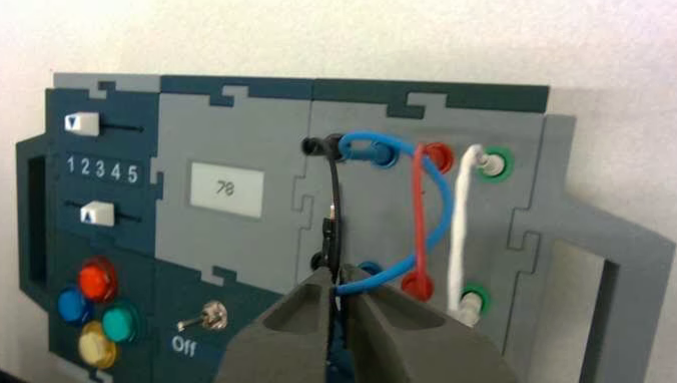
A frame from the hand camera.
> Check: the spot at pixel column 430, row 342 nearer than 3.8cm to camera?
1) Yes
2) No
2) No
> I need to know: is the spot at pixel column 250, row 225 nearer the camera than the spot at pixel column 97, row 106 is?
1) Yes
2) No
1) Yes
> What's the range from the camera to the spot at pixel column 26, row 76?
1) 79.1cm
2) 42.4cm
2) 42.4cm
